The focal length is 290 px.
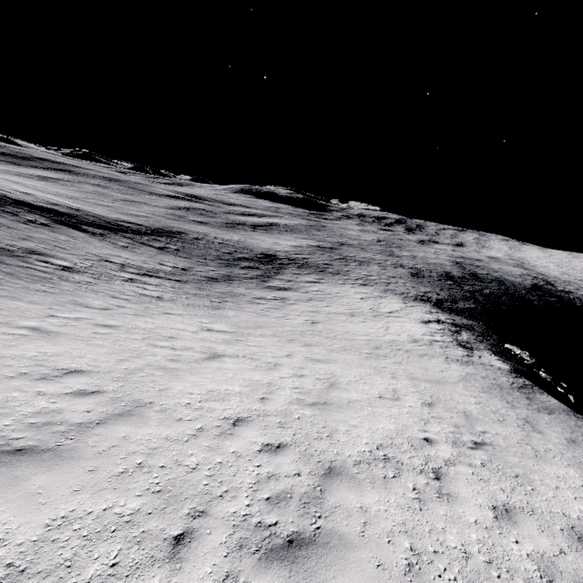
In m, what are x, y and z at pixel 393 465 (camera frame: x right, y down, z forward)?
(2.02, 3.44, 5.79)

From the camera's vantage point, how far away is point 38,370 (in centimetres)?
657

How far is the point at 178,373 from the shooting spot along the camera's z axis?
8242 millimetres

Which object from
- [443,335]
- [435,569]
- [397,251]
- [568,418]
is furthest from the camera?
[397,251]

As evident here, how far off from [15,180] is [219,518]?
59.3 meters

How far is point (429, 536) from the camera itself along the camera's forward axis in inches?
167

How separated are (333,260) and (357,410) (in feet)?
130

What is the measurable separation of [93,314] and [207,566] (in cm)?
1107

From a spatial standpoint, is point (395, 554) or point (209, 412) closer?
point (395, 554)

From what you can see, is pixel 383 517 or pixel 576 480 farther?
pixel 576 480

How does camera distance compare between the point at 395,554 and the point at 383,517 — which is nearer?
the point at 395,554

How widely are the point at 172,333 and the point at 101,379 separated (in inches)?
185

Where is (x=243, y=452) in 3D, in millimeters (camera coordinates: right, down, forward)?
(-871, 2928, 5309)

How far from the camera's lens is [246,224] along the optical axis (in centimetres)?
6594

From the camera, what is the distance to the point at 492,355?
17984 mm

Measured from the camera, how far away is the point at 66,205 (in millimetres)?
34062

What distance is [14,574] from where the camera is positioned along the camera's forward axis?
2797 millimetres

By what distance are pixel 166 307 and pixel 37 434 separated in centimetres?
1149

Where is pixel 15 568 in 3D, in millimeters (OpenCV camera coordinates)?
(-2688, 2706, 2844)

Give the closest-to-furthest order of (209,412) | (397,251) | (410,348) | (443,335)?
(209,412), (410,348), (443,335), (397,251)

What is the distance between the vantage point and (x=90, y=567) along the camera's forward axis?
2980 millimetres

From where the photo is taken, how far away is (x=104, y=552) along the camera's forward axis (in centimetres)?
315

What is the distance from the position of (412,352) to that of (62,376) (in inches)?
568
